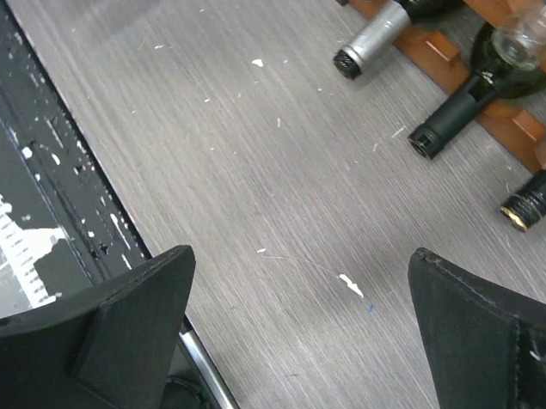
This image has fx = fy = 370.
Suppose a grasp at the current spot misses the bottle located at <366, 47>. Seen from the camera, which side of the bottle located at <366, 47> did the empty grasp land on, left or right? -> left
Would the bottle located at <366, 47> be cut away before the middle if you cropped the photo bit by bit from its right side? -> yes
